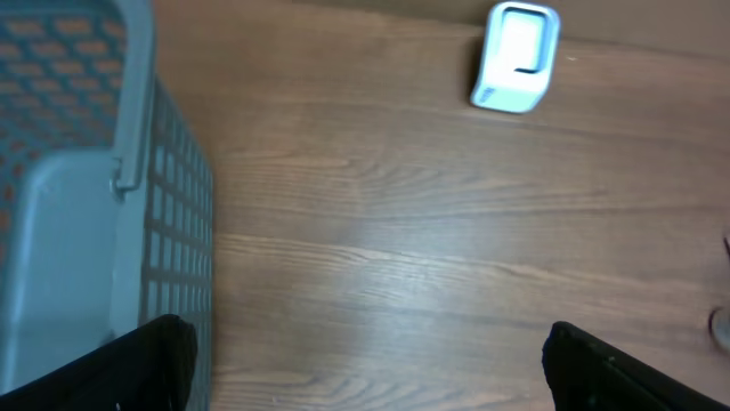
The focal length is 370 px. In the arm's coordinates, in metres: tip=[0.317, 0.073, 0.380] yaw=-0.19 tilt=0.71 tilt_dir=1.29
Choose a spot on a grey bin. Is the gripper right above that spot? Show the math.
Grey bin: pixel (74, 39)
Going straight down, the gripper lands at: (340, 309)
Error right in the picture ≈ -0.225 m
Error up in the picture ≈ 0.211 m
Picture right, in the arm's axes = (cos(yaw), sin(yaw)) = (cos(-0.19), sin(-0.19)) = (0.982, -0.189)
Picture up, in the arm's axes = (-sin(yaw), cos(yaw)) = (0.189, 0.982)
Move = error right × picture right + error up × picture up = -0.225 × (0.982, -0.189) + 0.211 × (0.189, 0.982) = (-0.181, 0.250) m
Target = tip + move = (0.317, 0.073) + (-0.181, 0.250) = (0.136, 0.323) m
Distance to move = √((-0.181)² + 0.250²) = 0.309 m
Lined up (within 0.02 m)? 0.309 ≥ 0.02, so no
